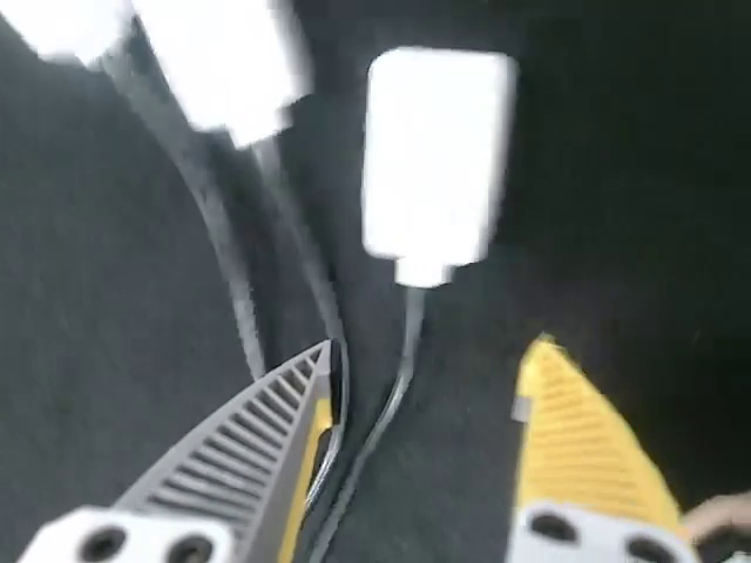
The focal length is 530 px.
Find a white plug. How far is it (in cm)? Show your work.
Pixel: (439, 104)
Edge pixels: (427, 286), (444, 51)
Size in the image = √((444 − 427)² + (286 − 51)²) = 236 px
Real size ≈ 6.1 cm
Distance from the camera = focal length × real size ÷ size in the image = 530 × 6.1 ÷ 236 = 13.7 cm
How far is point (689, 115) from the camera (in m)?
0.133
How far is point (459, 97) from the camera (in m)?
0.127
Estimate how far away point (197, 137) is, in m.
0.169
